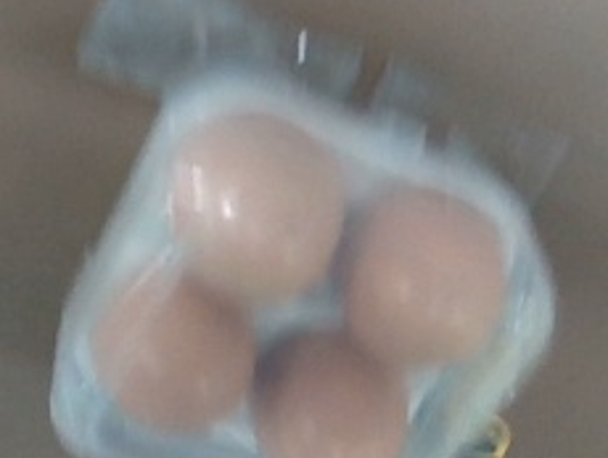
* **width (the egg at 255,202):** 1.6 inches
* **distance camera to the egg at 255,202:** 9.2 inches
